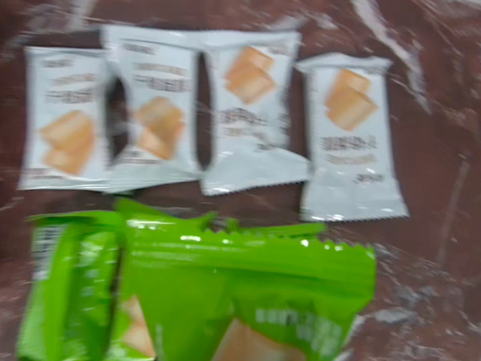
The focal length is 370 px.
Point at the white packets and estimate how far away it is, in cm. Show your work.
Location: (346, 133)
Opposite edges: (345, 55), (355, 220)
Span in the image = √((355 - 345)² + (220 - 55)²) = 165 px
True span ≈ 8.6 cm
Distance = focal length × true span / span in the image = 370 × 8.6 / 165 = 19.3 cm
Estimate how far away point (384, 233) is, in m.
0.210
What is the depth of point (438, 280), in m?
0.206
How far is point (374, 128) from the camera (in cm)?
20.5
